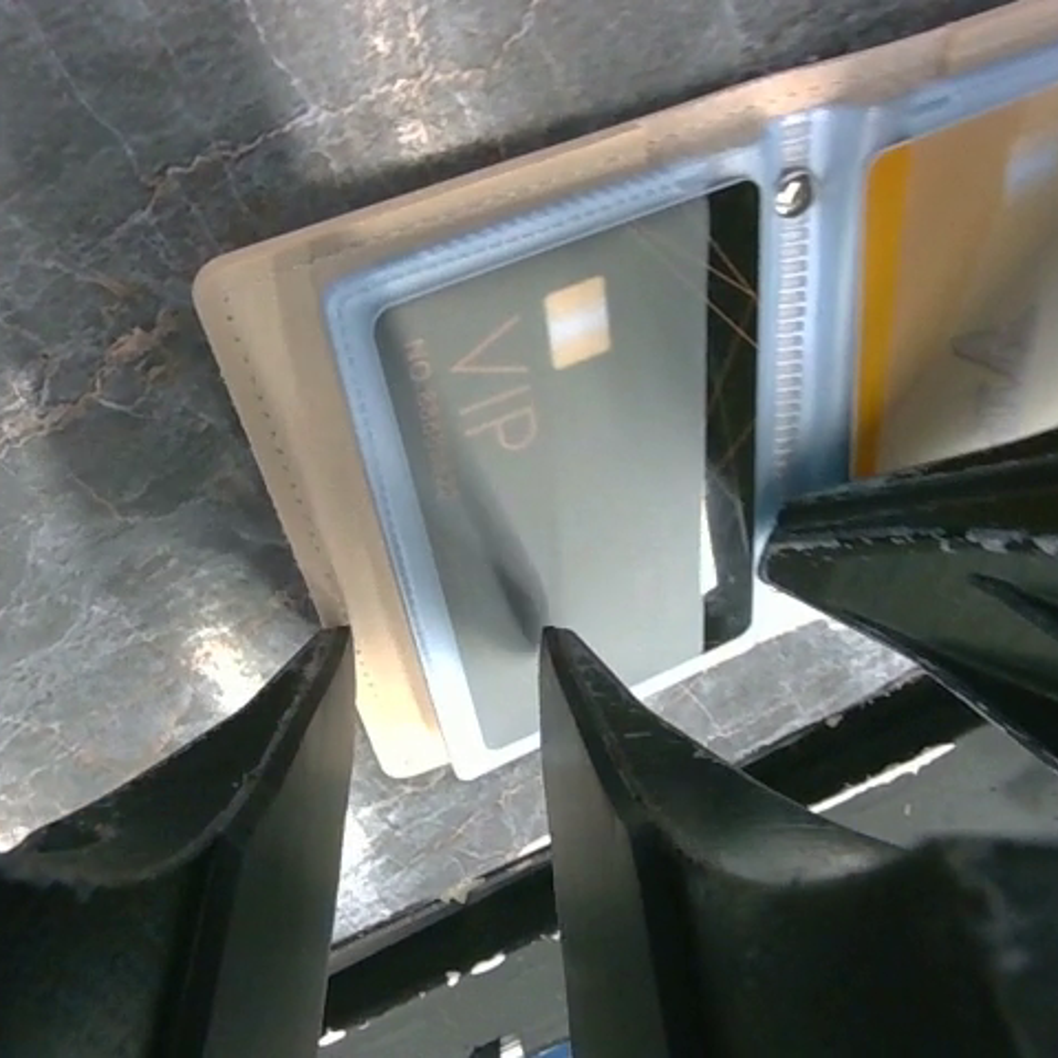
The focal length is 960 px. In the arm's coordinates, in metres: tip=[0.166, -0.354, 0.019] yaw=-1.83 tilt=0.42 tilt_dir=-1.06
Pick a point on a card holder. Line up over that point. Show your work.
Card holder: pixel (479, 538)
Spot straight below the gripper: (445, 650)
Error right in the picture ≈ 0.005 m
Error up in the picture ≈ 0.021 m
Picture right, in the arm's axes = (cos(yaw), sin(yaw)) = (cos(-1.83), sin(-1.83)) = (-0.256, -0.967)
Picture up, in the arm's axes = (-sin(yaw), cos(yaw)) = (0.967, -0.256)
Move = error right · picture right + error up · picture up = 0.005 · (-0.256, -0.967) + 0.021 · (0.967, -0.256) = (0.019, -0.010) m
Target = tip + move = (0.166, -0.354) + (0.019, -0.010) = (0.185, -0.364) m
Length of the move = √(0.019² + (-0.010)²) = 0.021 m
Lined up already (within 0.02 m)? 0.021 ≥ 0.02, so no
